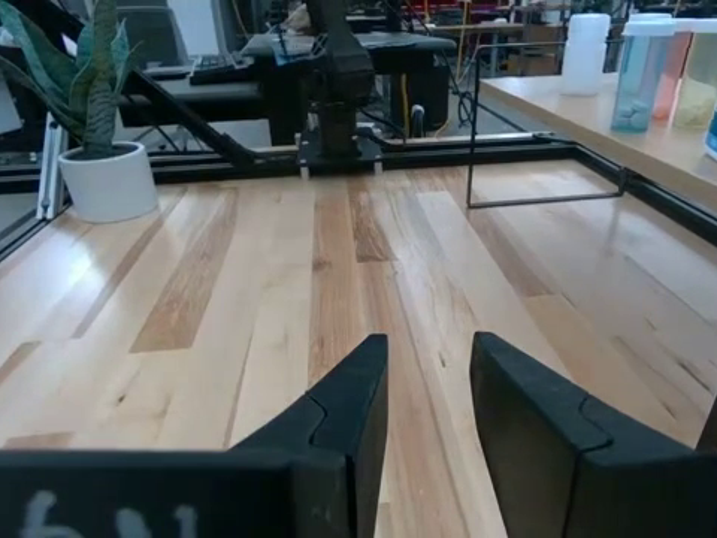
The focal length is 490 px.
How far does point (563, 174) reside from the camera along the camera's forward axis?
0.679 metres

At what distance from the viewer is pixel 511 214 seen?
561 mm

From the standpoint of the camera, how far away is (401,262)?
47.3 centimetres

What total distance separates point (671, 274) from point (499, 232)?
0.169 metres

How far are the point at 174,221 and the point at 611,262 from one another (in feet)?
1.605

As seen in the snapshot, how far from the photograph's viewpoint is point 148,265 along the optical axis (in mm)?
501

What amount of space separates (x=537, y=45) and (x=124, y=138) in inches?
101.56

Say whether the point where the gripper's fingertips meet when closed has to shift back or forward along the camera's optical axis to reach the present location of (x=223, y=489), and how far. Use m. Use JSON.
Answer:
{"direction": "back", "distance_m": 0.072}

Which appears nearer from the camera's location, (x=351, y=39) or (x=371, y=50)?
(x=351, y=39)

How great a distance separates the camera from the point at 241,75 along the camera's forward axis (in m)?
1.107

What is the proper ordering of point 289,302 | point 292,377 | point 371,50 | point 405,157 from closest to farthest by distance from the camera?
1. point 292,377
2. point 289,302
3. point 405,157
4. point 371,50

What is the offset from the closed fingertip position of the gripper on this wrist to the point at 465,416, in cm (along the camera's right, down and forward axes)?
(4.9, 7.1, 18.6)

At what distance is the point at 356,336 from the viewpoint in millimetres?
372

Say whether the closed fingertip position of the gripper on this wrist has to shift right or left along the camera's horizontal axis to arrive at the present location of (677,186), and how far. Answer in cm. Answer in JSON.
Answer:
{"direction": "right", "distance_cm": 14.2}

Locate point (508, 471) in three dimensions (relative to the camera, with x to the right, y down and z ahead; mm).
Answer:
(25, 34, 80)

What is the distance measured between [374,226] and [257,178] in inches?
10.23

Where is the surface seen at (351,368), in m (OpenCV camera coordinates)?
(-0.001, 0.018, 0.086)

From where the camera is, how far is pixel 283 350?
0.363 metres

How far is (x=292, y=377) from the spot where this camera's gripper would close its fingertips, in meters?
0.243

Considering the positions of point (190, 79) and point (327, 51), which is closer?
point (327, 51)

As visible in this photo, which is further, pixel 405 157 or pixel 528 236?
pixel 405 157

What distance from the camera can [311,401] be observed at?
2.89 inches

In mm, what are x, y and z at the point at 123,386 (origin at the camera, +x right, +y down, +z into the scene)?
(-160, 80, 339)

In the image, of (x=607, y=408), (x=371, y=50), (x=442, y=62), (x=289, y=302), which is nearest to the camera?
(x=607, y=408)

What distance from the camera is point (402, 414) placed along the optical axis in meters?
0.299

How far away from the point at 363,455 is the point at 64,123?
0.645 meters

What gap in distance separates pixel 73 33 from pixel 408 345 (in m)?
0.586
